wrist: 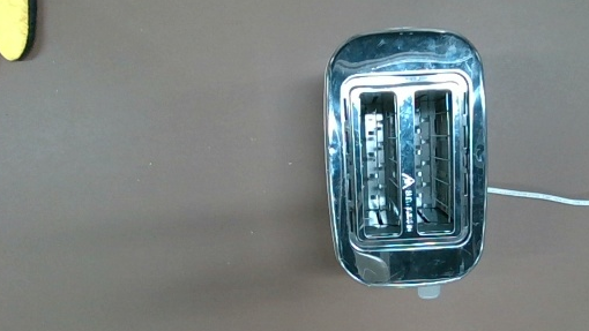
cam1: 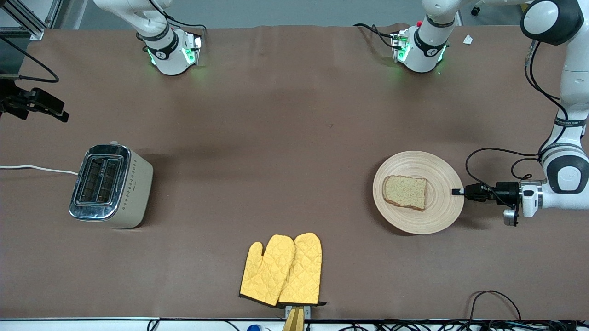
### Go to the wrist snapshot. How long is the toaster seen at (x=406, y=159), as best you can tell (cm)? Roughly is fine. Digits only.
25

